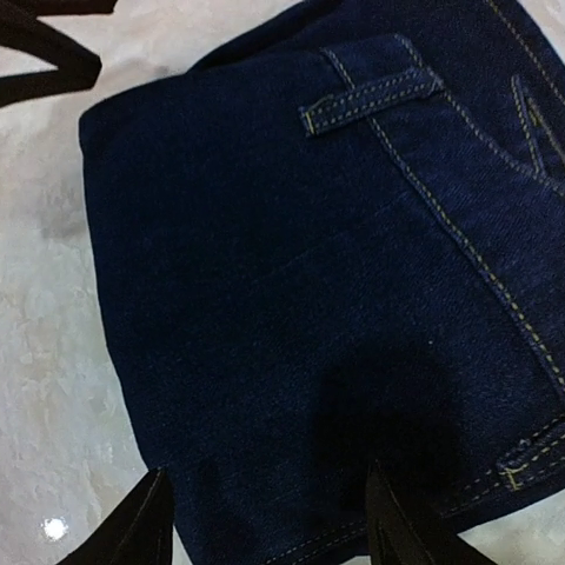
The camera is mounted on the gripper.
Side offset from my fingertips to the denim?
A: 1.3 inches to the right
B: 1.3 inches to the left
A: 1.3 inches to the right
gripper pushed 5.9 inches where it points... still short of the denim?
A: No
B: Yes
A: No
